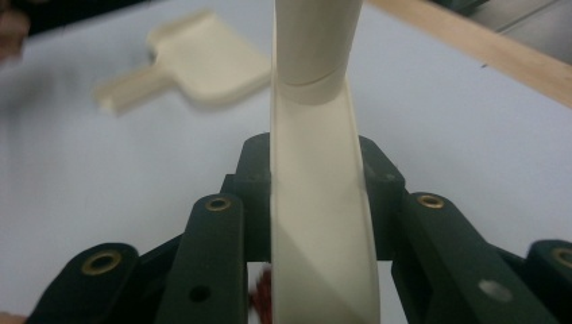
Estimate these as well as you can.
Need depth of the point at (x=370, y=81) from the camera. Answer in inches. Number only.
12.3
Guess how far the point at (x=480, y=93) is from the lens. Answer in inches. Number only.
11.5
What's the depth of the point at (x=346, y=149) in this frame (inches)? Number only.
3.4
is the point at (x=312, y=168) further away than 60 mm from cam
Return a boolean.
true
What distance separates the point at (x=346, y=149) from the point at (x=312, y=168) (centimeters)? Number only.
1.2
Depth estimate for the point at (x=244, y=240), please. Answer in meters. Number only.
0.065
